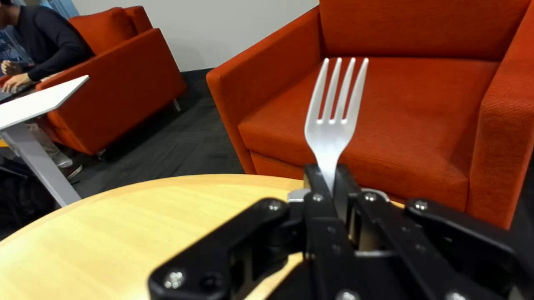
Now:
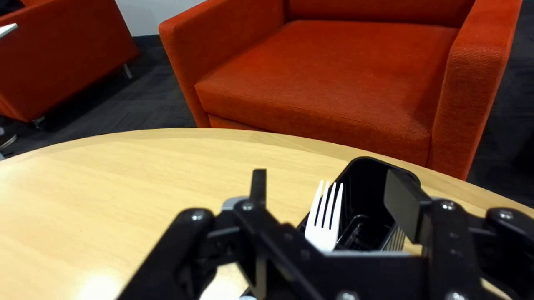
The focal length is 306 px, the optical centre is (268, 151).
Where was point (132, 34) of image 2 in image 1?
[181, 71]
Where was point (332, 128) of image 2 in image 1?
[368, 170]
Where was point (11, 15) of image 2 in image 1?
[83, 64]
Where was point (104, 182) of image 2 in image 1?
[162, 225]
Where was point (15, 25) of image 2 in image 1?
[87, 76]
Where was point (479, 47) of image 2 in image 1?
[511, 100]
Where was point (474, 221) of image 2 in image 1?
on the gripper
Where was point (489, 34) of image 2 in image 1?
[522, 86]
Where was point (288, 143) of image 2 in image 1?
hidden
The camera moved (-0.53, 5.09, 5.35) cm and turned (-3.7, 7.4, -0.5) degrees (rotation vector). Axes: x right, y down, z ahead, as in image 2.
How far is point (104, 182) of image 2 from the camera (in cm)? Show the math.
Match in image 1: (162, 225)
Lens distortion: small
Corrected for the turn = (162, 225) rotated by (3.7, -7.4, 0.5) degrees = (117, 207)
Parallax in y = 207 - 182 = 25 px
Pixels from centre = 207 - 151 = 56 px
Depth = (focal length × move down - pixels from centre × move ahead) / parallax = (306 × 5.09 - 56 × 5.35) / 25 = (1557.54 - 299.6) / 25 = 1257.94 / 25 = 50.3 cm
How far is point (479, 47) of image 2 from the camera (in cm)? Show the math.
Match in image 1: (511, 100)
Lens distortion: small
Corrected for the turn = (511, 100) rotated by (3.7, -7.4, 0.5) degrees = (455, 87)
Parallax in y = 87 - 47 = 40 px
Pixels from centre = 87 - 151 = -64 px
Depth = (focal length × move down - pixels from centre × move ahead) / parallax = (306 × 5.09 - (-64) × 5.35) / 40 = (1557.54 - (-342.4)) / 40 = 1899.94 / 40 = 47.5 cm
